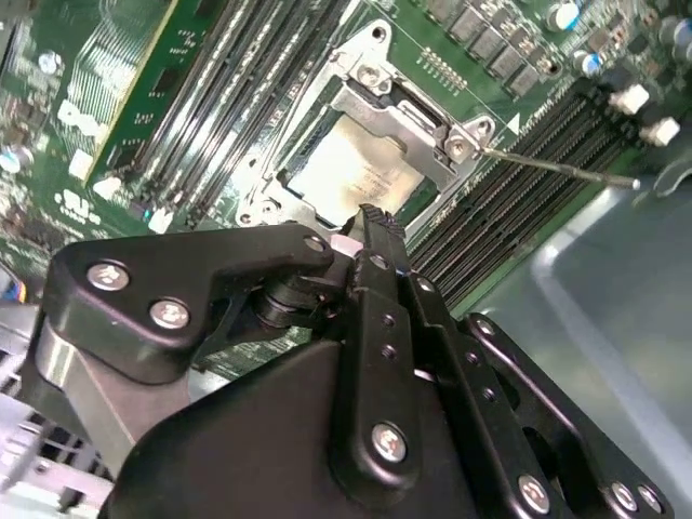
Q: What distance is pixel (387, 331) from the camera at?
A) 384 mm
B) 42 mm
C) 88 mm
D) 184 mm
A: C)
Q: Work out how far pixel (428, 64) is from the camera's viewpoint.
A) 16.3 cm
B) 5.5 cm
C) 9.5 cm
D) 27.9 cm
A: A)
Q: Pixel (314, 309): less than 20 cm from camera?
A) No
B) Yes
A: B)
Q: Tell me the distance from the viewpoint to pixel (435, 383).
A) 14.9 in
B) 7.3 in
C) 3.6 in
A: C)
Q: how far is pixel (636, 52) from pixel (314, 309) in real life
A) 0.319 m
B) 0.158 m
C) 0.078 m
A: B)
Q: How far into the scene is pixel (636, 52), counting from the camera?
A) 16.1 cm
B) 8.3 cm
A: A)
